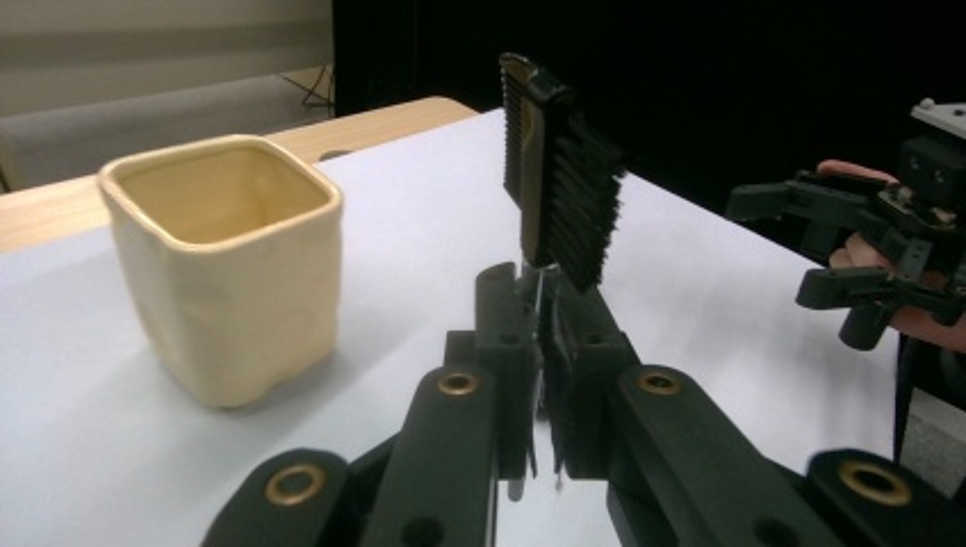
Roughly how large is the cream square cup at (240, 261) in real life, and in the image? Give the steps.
Physical size ~ 12.6 cm
Endpoints: (206, 139), (274, 383)
Size in the image = sqrt((274 - 206)**2 + (383 - 139)**2) = 253 px
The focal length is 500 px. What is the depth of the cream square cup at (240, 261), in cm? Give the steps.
Distance = focal length * physical size / size in the image = 500 * 12.6 / 253 = 24.9 cm
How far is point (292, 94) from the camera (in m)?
1.875
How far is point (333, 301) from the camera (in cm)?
26.2
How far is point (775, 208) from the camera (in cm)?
34.4
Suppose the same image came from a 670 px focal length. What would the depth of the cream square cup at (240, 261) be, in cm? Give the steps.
Distance = focal length * physical size / size in the image = 670 * 12.6 / 253 = 33.4 cm
